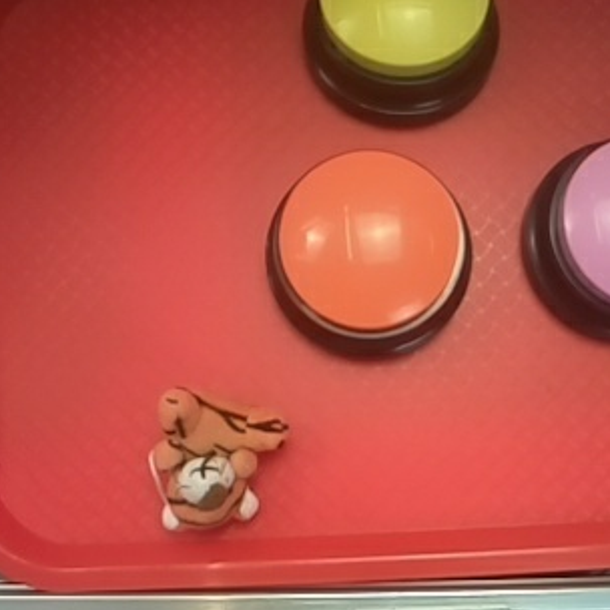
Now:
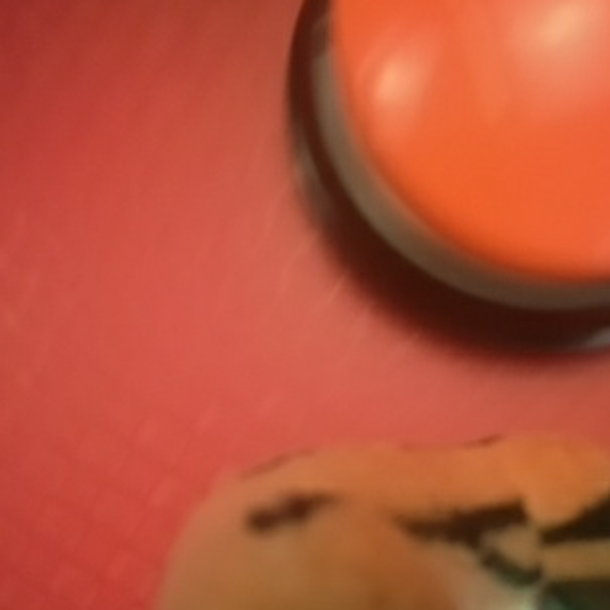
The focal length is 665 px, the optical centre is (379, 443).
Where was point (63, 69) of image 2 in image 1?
[190, 187]
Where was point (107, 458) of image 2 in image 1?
[177, 361]
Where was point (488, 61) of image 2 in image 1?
[350, 241]
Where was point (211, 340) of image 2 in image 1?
[232, 320]
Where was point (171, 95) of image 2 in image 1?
[236, 210]
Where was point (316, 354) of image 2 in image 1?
[275, 335]
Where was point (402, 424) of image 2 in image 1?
[305, 372]
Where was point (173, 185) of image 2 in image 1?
[229, 251]
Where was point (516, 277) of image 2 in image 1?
[348, 320]
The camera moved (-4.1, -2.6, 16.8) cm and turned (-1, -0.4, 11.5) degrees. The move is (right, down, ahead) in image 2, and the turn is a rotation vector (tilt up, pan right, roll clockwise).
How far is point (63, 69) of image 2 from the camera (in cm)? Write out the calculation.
Same point in image 1: (190, 187)
Lens distortion: too large to triangulate
Estimated depth ≈ 13.0 cm
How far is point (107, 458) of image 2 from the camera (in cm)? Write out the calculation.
Same point in image 1: (177, 361)
Lens distortion: small
Without the rotation = (177, 361) rotated by (1, 0.4, -11.5) degrees = (168, 391)
Shift in y = 391 − 458 = -67 px
Pixels from centre = 391 − 443 = -52 px
Depth = (focal length × move down − pixels from centre × move ahead) / shift = (665 × (-2.6) − (-52) × 16.8) / (-67) = (-1729 − (-873.6)) / (-67) = -855.4 / (-67) = 12.8 cm
